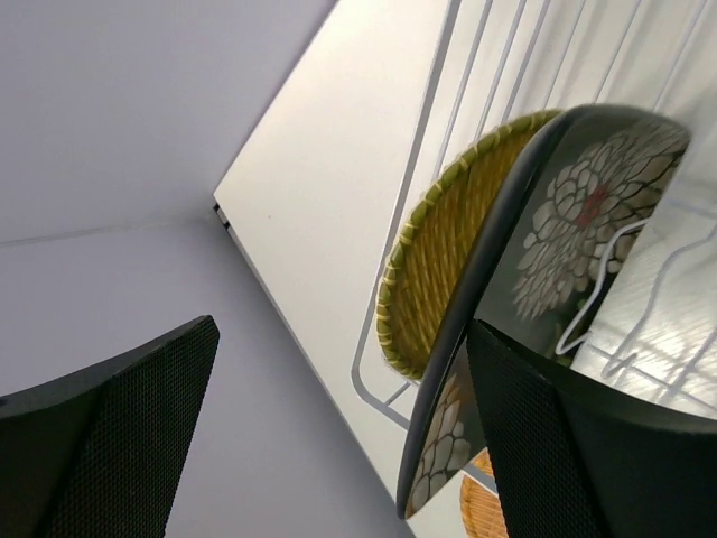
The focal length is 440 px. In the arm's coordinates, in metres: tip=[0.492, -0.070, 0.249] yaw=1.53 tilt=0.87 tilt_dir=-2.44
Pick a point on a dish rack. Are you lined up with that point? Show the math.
Dish rack: pixel (551, 53)
Going straight down, the gripper lands at: (550, 227)
Gap right in the picture ≈ -0.012 m
Gap up in the picture ≈ 0.121 m
Picture right, in the arm's axes = (cos(yaw), sin(yaw)) = (cos(1.53), sin(1.53)) = (0.041, 0.999)
Picture up, in the arm's axes = (-sin(yaw), cos(yaw)) = (-0.999, 0.041)
Move = gap right × picture right + gap up × picture up = -0.012 × (0.041, 0.999) + 0.121 × (-0.999, 0.041) = (-0.121, -0.007) m
Target = tip + move = (0.492, -0.070) + (-0.121, -0.007) = (0.371, -0.077) m
Distance to move = √((-0.121)² + (-0.007)²) = 0.121 m
Lined up (within 0.02 m)? 0.121 ≥ 0.02, so no
